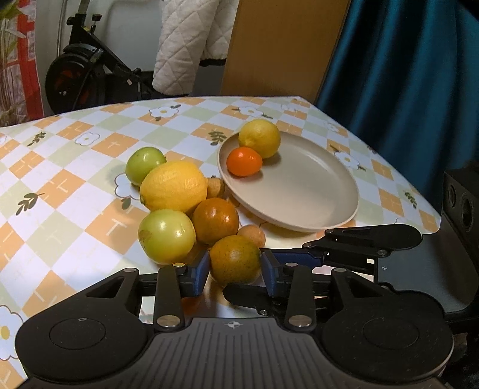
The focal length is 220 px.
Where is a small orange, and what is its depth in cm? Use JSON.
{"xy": [243, 161], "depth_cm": 26.6}
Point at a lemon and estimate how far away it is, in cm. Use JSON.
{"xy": [260, 135], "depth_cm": 28.2}
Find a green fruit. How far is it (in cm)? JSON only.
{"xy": [145, 158], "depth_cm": 22.1}
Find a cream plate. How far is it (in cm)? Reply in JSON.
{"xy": [303, 189], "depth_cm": 29.0}
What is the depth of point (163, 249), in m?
0.161
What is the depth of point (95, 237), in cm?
18.8
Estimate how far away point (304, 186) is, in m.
0.295
